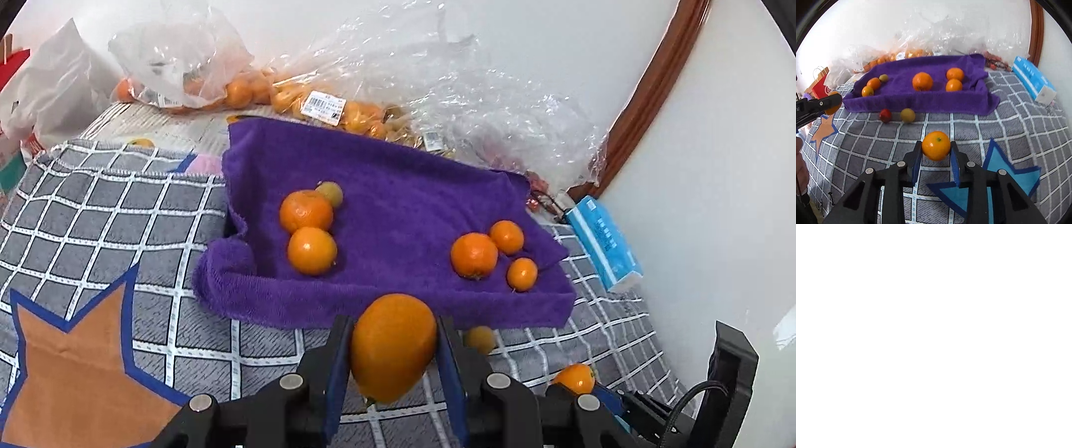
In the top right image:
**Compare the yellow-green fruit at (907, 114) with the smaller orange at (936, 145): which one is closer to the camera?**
Should be the smaller orange.

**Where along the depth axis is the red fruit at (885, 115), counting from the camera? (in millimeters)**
Roughly 172 millimetres.

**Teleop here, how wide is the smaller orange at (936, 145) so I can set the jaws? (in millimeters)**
Roughly 29 millimetres.

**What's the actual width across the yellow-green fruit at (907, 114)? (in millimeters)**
Just about 25 millimetres.

